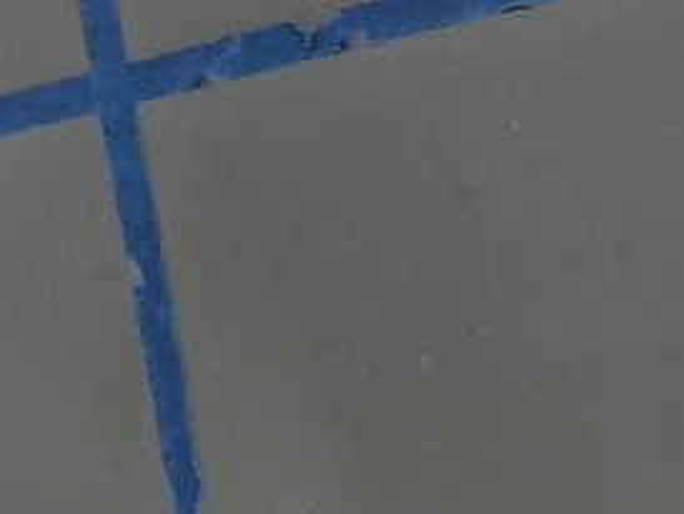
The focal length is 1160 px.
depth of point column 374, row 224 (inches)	10.5
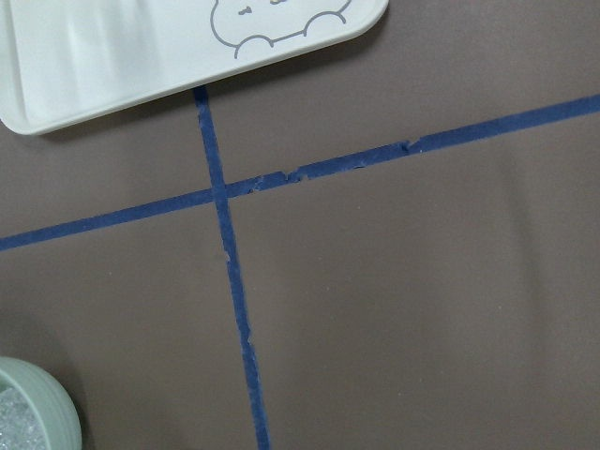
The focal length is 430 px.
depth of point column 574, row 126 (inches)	9.9
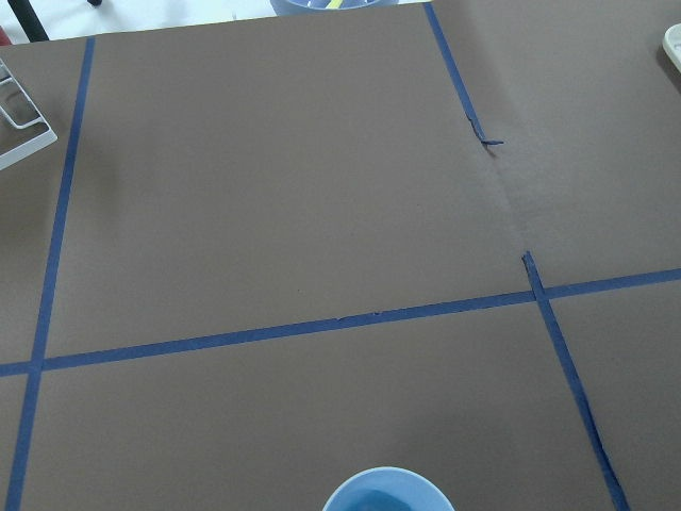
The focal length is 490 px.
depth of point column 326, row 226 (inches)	17.3
